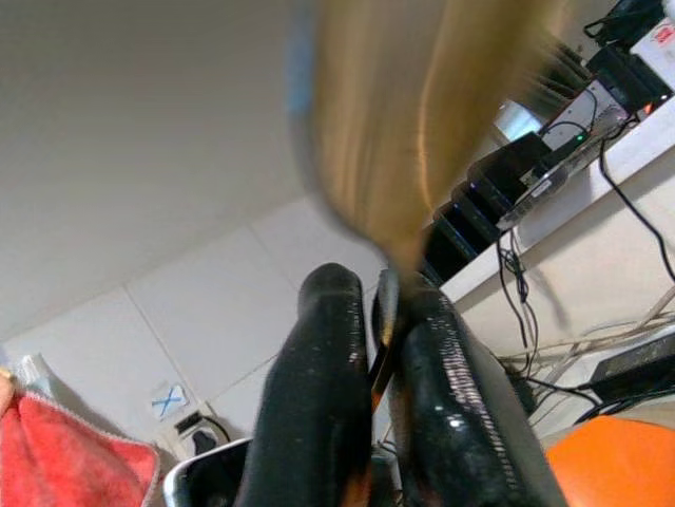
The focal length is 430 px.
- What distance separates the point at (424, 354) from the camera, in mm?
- 66 millimetres.
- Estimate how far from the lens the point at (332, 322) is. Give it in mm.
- 69 millimetres.
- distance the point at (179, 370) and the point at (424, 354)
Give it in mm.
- 857 millimetres.
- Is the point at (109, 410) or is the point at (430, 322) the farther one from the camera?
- The point at (109, 410).
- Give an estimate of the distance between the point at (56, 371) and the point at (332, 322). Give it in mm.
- 902 millimetres.
